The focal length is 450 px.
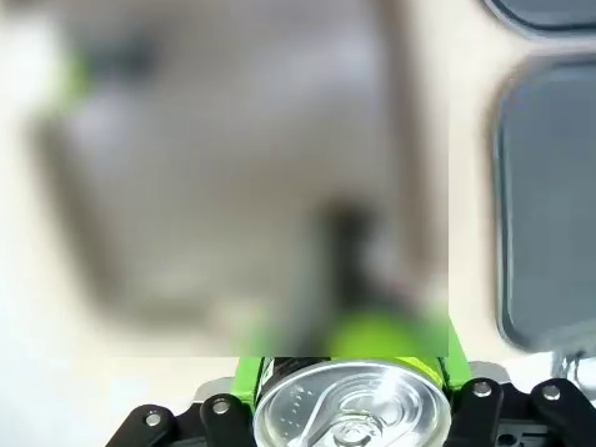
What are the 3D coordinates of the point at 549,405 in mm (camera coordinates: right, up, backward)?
(59, -44, -90)

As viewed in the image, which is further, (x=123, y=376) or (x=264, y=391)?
(x=123, y=376)

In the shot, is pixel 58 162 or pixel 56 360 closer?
pixel 58 162

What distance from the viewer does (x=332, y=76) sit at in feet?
0.956

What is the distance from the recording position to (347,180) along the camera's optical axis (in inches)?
12.61

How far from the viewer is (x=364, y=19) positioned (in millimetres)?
274

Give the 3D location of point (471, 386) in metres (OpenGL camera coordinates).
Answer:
(0.043, -0.041, -0.102)

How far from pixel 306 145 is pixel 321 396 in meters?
0.227

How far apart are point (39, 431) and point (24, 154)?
1.277 feet

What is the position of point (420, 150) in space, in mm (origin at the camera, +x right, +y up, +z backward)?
(86, 52, -308)

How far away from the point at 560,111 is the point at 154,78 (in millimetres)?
296

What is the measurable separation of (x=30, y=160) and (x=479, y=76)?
14.11 inches

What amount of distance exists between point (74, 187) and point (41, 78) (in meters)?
0.093

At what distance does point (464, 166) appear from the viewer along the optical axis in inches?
12.23

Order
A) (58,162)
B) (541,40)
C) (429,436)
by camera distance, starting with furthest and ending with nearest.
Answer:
(58,162)
(541,40)
(429,436)

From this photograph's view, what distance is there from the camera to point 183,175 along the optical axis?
32.8 cm

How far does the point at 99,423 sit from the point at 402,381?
19.18 inches

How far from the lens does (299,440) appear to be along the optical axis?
113 mm

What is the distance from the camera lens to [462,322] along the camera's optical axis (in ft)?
1.195

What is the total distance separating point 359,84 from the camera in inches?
11.49

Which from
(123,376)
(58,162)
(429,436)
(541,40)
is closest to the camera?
(429,436)

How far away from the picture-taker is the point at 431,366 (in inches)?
4.22

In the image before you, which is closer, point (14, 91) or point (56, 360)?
point (14, 91)
